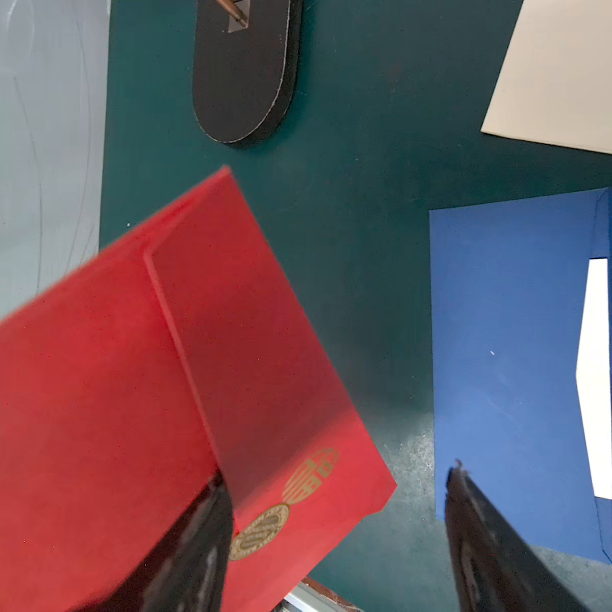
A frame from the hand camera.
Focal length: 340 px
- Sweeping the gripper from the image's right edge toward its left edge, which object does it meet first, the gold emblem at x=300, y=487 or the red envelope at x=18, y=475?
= the gold emblem
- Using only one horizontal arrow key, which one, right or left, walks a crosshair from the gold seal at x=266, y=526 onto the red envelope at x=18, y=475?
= left
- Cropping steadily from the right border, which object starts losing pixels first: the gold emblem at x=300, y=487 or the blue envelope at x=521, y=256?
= the blue envelope
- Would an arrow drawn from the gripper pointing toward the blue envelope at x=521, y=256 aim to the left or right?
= right
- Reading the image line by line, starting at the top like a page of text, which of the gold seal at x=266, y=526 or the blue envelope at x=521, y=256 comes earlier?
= the blue envelope
